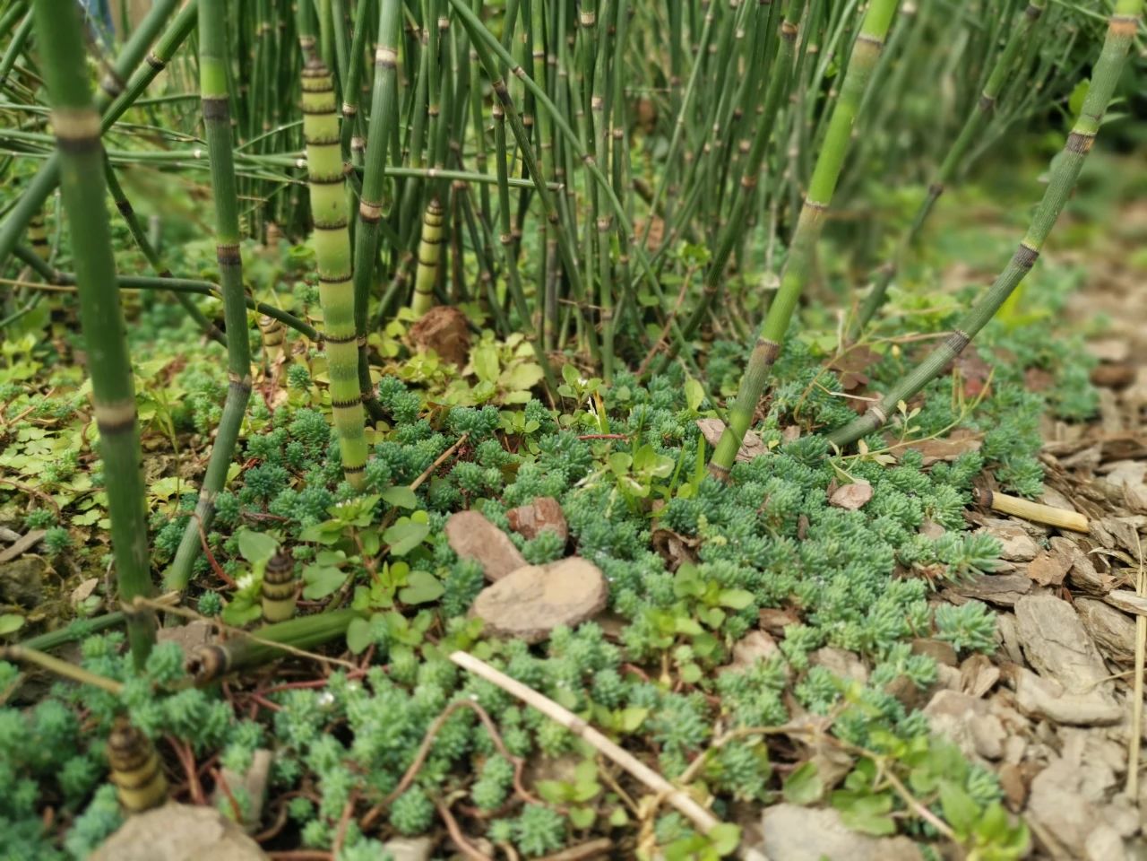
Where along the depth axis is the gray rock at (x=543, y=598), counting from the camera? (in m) 0.537 m.
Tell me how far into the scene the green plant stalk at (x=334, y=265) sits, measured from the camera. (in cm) 51.8 cm.
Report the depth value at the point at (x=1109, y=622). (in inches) 23.6 in.
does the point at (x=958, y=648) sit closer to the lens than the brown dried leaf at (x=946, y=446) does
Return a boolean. True
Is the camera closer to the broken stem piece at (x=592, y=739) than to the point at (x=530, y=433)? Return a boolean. True
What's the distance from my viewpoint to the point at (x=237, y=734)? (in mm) 493 mm.
